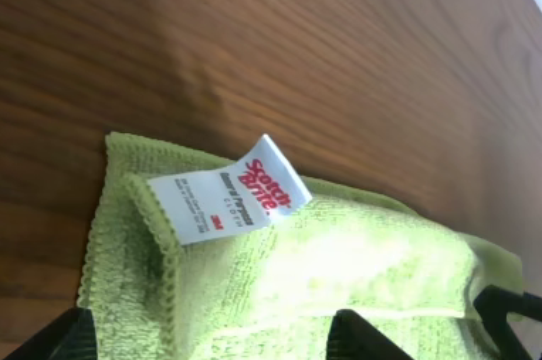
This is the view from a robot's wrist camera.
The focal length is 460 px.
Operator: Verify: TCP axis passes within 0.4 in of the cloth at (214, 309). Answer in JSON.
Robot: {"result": false}
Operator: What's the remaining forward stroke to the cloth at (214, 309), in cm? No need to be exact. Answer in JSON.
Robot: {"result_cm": 3}
